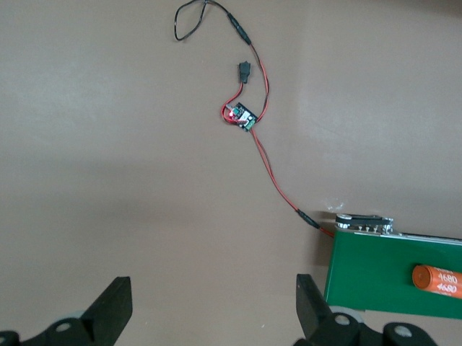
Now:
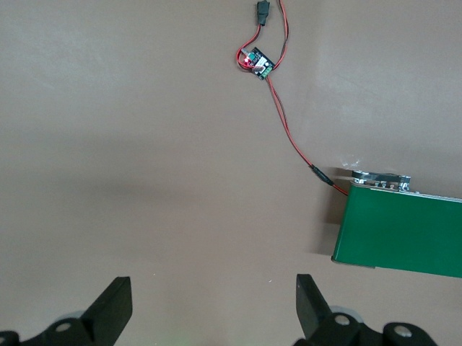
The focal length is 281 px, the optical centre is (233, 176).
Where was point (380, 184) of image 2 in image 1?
[364, 228]
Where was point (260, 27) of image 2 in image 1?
[243, 84]
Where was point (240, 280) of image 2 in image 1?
[233, 325]
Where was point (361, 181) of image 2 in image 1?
[345, 226]
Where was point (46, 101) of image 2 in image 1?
[43, 157]
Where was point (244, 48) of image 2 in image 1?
[228, 104]
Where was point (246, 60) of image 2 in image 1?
[231, 115]
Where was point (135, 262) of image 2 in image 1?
hidden
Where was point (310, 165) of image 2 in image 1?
[296, 210]
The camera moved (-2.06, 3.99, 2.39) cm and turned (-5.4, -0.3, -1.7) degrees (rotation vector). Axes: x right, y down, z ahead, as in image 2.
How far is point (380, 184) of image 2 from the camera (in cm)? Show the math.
In image 1: (364, 228)
Lens distortion: small
Without the rotation = (364, 228) rotated by (5.4, 0.3, 1.7) degrees = (363, 205)
Parallax in y = 205 - 184 = 21 px
Pixels from centre = 205 - 176 = 29 px
Depth = (focal length * move down - pixels from centre * move ahead) / parallax = (281 * 3.99 - 29 * 2.39) / 21 = (1121.19 - 69.31) / 21 = 1051.88 / 21 = 50.1 cm
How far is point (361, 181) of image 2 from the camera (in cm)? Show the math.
In image 1: (345, 226)
Lens distortion: small
Without the rotation = (345, 226) rotated by (5.4, 0.3, 1.7) degrees = (344, 202)
Parallax in y = 202 - 181 = 21 px
Pixels from centre = 202 - 176 = 26 px
Depth = (focal length * move down - pixels from centre * move ahead) / parallax = (281 * 3.99 - 26 * 2.39) / 21 = (1121.19 - 62.14) / 21 = 1059.05 / 21 = 50.4 cm
